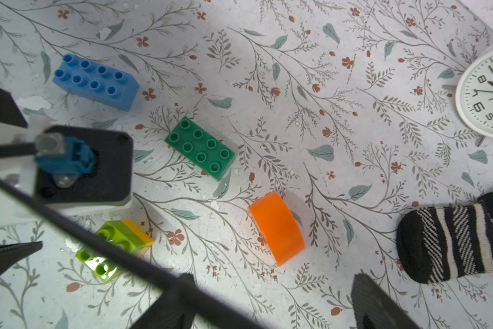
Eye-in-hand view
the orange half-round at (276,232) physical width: 0.03 m
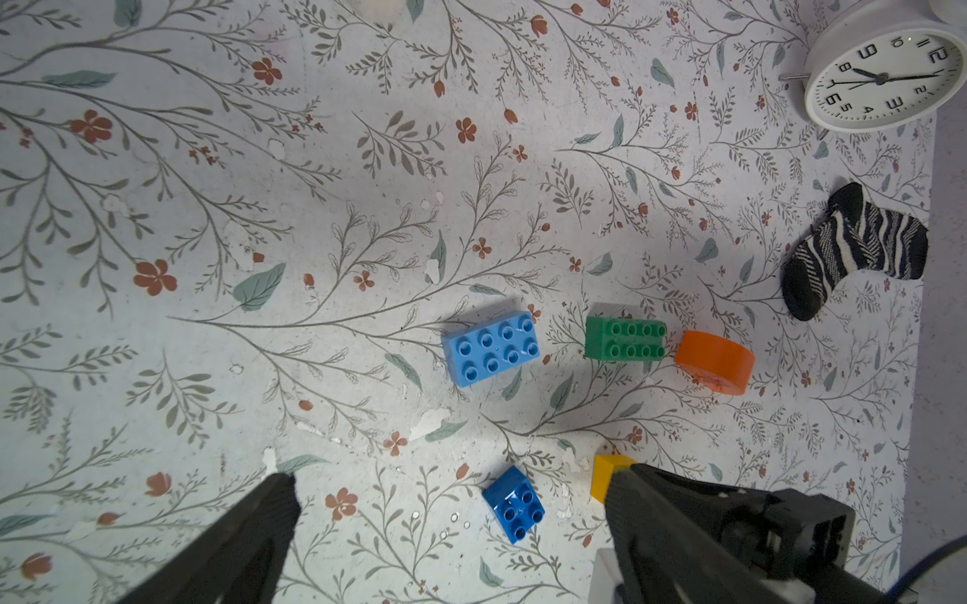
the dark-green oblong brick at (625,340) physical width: 0.03 m
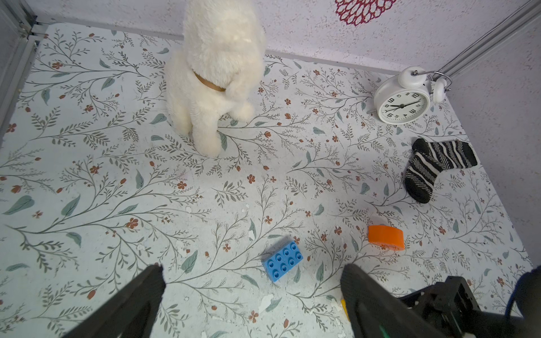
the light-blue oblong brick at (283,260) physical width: 0.04 m
